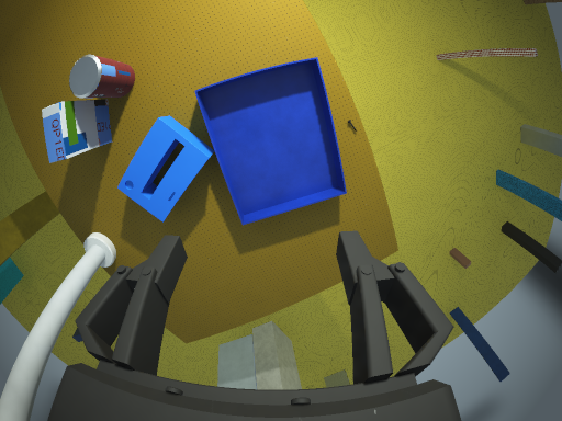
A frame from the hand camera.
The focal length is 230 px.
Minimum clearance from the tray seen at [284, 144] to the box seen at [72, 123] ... 7.4 in
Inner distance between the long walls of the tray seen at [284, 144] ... 7.9 in
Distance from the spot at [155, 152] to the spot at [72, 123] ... 6.0 in
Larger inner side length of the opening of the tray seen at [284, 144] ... 9.7 in
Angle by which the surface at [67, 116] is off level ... 90 degrees
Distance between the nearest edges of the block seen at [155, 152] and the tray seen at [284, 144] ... 0.3 in
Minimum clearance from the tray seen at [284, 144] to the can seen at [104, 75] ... 5.1 in
